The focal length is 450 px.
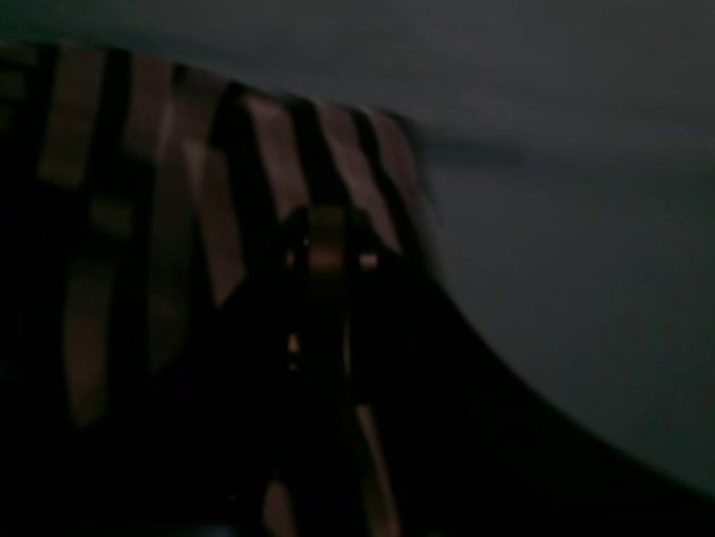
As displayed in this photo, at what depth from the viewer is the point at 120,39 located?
0.790 ft

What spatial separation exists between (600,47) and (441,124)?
95mm

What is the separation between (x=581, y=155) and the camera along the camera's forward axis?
23.9 centimetres

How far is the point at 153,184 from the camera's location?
0.702 ft

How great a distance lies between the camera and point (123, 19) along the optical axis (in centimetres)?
24.3

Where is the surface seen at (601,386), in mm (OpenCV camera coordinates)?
(118, 57, 223)

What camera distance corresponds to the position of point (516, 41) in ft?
0.812

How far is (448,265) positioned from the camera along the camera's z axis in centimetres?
22.8

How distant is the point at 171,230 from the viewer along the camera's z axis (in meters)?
0.206

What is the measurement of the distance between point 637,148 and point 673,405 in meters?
0.129

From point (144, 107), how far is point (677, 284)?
0.936ft

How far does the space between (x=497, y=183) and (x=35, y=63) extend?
0.830 feet

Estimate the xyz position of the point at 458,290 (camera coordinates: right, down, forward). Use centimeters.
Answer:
(4.9, 1.1, 22.6)

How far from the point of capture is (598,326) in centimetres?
22.8

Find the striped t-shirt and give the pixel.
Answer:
[83,214]
